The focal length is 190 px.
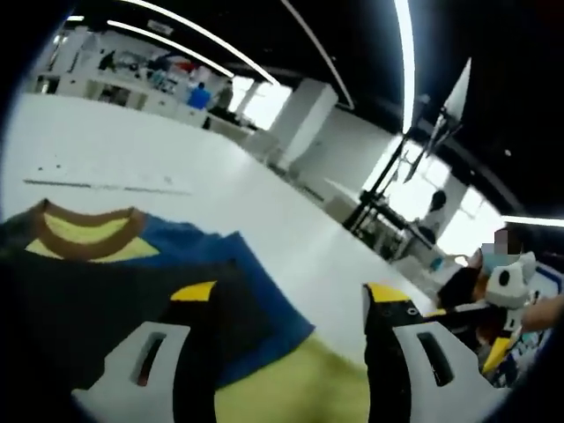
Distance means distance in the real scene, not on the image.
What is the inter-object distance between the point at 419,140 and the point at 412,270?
12.072 feet

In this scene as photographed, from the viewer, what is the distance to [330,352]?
0.130 meters

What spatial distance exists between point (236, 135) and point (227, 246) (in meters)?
2.425

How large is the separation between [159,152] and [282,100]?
5.059 meters

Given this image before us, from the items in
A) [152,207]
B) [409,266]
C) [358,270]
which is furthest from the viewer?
[409,266]

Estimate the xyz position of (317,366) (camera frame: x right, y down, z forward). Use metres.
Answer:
(0.024, 0.135, 0.115)

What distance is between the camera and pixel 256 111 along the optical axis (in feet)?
15.719

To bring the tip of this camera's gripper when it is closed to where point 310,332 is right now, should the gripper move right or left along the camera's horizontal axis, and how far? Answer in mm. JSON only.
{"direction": "right", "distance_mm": 21}

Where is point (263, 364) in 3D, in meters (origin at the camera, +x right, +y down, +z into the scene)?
(-0.018, 0.112, 0.097)

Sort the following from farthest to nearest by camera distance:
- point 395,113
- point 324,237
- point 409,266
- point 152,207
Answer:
1. point 395,113
2. point 409,266
3. point 324,237
4. point 152,207

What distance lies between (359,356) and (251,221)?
0.247m

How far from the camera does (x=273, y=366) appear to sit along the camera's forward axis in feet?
0.326

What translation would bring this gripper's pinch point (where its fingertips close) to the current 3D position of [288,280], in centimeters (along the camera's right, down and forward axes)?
(0.2, 3.9, 9.0)

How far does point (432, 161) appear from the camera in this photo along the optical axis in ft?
11.438

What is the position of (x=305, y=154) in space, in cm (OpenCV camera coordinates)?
(40.9, -134.4, 468.9)

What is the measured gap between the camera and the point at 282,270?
0.744 feet

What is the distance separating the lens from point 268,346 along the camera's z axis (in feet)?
0.369

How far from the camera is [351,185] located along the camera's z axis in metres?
4.241

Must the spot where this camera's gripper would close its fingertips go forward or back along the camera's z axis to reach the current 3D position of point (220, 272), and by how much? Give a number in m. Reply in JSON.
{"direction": "forward", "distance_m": 0.033}

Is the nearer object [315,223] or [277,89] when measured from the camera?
[315,223]

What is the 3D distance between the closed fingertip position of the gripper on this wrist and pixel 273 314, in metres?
0.047

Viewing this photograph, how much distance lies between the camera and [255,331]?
0.393 ft

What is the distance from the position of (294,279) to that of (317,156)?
182.10 inches

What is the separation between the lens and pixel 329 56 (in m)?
2.463

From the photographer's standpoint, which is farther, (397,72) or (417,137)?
(417,137)

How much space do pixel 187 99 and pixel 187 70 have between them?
12.940 ft
